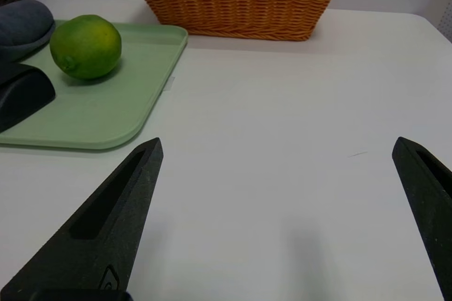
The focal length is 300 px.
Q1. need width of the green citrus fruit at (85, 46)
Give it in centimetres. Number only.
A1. 7.1

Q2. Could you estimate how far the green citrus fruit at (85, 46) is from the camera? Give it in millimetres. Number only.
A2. 300

